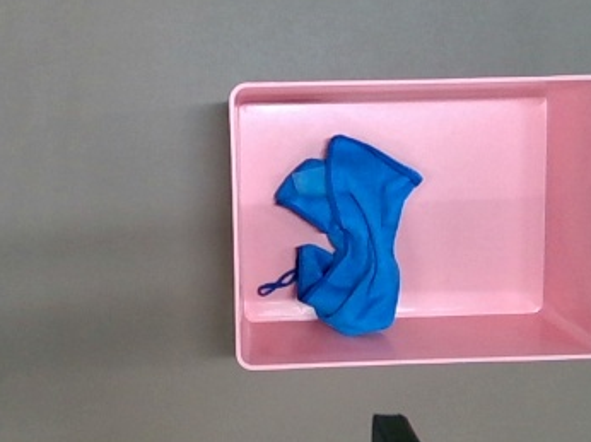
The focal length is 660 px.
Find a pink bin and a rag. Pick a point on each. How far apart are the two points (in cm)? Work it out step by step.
Pink bin: at (470, 224), depth ≈ 64.6 cm
Rag: at (345, 232), depth ≈ 62.1 cm
Difference across the image ≈ 12.7 cm
Depth difference = 64.6 − 62.1 = 2.5 cm
Distance = √(difference across the image² + depth difference²) = √(12.7² + 2.5²) = 12.9 cm
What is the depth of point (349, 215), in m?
0.617
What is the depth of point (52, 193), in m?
0.642
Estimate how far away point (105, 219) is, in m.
0.645
